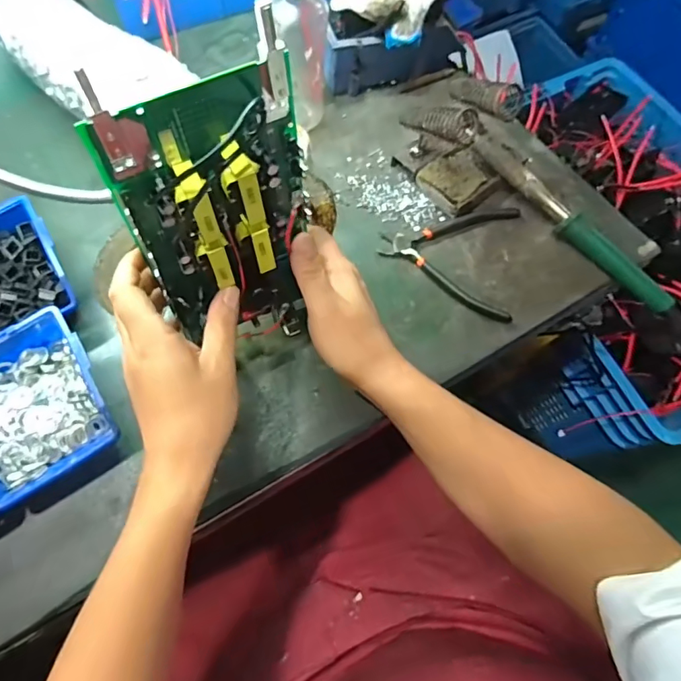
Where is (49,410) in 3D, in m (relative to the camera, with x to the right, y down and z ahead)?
(-0.264, 0.063, 0.404)

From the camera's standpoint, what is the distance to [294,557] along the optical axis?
62.2 cm

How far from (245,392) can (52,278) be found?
0.710ft

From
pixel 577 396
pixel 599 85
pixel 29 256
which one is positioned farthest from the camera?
pixel 599 85

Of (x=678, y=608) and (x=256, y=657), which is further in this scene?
(x=256, y=657)

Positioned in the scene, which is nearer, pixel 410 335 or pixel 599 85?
pixel 410 335

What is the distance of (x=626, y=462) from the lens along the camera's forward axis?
1267 millimetres

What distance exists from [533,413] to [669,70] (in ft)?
3.12

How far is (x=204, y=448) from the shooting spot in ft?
1.03

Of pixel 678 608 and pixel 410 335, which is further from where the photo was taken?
pixel 410 335

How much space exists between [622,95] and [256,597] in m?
0.97

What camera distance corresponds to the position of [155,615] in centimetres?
29.2

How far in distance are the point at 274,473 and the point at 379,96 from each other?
47.2 centimetres

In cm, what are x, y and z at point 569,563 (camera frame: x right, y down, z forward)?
(16.1, 16.1, 39.3)

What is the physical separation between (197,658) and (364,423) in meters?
0.34

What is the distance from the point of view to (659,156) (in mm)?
857

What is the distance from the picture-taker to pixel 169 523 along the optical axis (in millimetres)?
296

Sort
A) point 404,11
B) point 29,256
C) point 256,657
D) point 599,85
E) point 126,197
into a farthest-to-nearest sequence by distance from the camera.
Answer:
point 599,85
point 256,657
point 404,11
point 29,256
point 126,197

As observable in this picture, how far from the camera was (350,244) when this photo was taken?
20.54 inches

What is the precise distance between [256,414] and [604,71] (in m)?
0.93

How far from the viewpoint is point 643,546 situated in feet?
1.25

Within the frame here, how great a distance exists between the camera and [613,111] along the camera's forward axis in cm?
88.8

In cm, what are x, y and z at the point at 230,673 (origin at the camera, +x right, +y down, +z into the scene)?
(-13.0, 37.3, 55.5)
